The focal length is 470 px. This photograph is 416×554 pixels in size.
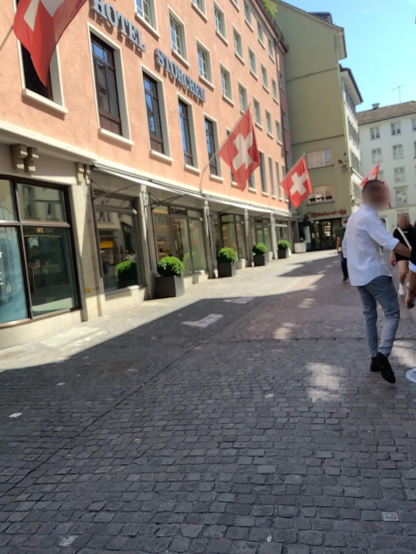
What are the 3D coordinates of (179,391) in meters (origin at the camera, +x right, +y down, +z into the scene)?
(-0.27, 1.08, 4.31)

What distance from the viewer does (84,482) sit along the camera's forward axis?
2.77 m

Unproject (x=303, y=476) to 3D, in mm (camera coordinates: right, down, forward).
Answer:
(516, 1097, 2543)

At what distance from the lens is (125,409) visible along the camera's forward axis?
4.02m

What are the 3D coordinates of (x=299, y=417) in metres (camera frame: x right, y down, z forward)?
(0.65, 1.03, 3.38)

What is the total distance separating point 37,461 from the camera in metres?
3.17

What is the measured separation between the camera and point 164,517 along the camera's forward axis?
7.52 feet

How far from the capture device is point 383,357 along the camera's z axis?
4.11 meters

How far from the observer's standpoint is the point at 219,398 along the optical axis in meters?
4.01

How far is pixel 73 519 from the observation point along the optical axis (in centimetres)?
238

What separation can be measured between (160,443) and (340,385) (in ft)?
5.55

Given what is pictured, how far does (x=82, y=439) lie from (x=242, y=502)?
1575mm

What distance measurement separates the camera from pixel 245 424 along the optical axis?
3363mm

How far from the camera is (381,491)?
2.34 metres

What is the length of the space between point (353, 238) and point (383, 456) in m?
2.00

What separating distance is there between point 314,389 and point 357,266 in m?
1.14
